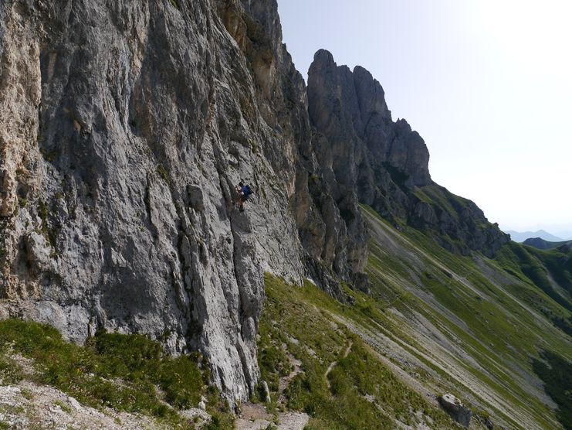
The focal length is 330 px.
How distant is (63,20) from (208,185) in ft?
44.7

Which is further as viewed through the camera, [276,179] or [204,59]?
[276,179]

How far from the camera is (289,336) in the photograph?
28219 millimetres

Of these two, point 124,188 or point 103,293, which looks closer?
point 103,293

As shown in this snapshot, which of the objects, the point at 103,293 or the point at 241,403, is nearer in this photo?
the point at 103,293

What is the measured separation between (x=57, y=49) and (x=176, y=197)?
9.76 m

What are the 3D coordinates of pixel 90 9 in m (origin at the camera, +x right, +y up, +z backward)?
(-10.69, 11.21, -17.80)

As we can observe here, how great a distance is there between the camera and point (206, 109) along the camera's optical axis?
2923cm

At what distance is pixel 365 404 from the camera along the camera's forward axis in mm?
25016

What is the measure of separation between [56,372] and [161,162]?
13.8m

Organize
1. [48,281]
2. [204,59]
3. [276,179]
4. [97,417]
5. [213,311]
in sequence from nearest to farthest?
[97,417] → [48,281] → [213,311] → [204,59] → [276,179]

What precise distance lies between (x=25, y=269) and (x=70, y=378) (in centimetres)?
455

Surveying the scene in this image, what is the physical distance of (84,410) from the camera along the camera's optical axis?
35.5ft

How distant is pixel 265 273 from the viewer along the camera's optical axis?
4081 cm

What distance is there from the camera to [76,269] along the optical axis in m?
14.3

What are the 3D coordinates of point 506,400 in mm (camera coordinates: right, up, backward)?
(52350, -44022, -77125)

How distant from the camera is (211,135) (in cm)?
3231

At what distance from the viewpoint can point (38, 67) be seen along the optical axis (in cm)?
1464

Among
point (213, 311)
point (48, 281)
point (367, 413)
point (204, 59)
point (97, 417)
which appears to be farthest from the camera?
point (204, 59)

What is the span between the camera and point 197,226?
22172 mm

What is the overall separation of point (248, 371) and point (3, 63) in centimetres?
1933

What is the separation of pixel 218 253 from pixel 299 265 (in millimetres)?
36298

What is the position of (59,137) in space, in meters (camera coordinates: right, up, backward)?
(-10.78, 3.69, -15.45)
